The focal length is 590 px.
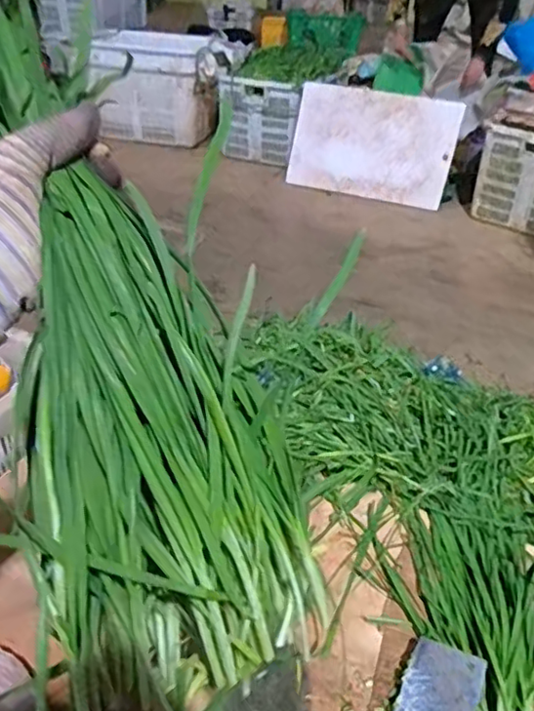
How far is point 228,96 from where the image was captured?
7.904 ft

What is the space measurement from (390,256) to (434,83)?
0.952 metres

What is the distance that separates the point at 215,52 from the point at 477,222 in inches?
47.21

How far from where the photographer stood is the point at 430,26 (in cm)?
258.0

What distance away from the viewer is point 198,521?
0.331 meters

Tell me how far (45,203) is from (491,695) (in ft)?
1.890

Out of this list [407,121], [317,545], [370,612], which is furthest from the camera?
[407,121]

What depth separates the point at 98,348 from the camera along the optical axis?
1.077 ft

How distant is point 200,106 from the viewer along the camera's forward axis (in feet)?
8.482

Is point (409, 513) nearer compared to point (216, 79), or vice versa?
point (409, 513)

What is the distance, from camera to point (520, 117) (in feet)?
6.441

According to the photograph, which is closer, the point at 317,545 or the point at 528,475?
the point at 317,545

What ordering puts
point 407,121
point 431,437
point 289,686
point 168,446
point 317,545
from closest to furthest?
point 168,446
point 289,686
point 317,545
point 431,437
point 407,121

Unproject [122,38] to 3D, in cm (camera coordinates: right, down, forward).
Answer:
(-60.0, -129.7, 258.1)

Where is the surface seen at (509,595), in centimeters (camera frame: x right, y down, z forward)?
(26.9, 26.8, 64.4)

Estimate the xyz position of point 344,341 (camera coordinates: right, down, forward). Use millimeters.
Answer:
(127, -18, 989)

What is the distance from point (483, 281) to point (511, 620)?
135.4 cm

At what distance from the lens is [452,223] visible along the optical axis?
84.41 inches

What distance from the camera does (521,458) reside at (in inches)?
42.32

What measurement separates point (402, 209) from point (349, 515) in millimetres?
1655

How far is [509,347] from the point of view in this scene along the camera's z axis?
1512mm

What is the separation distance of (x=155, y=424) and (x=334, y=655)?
418 mm

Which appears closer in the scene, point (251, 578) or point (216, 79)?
point (251, 578)
